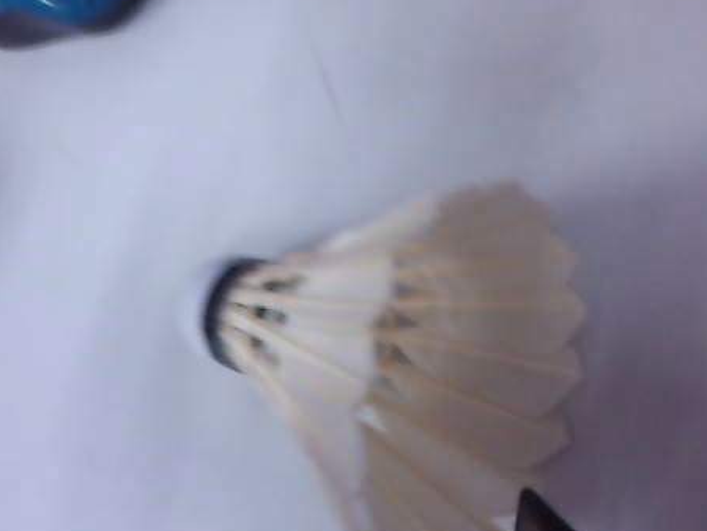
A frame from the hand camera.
Compared with pixel 114,191, is pixel 476,40 closer to the camera? (Y/N)
Y
Depth of pixel 614,410 from the viewer? (Unit: mm) Leave out the unit.
141
how far away is pixel 49,383 from the camera in this shot
(Unit: mm) Leave out the unit.
212
distance from camera to pixel 191,16? (Unit: mm) Leave out the unit.
236
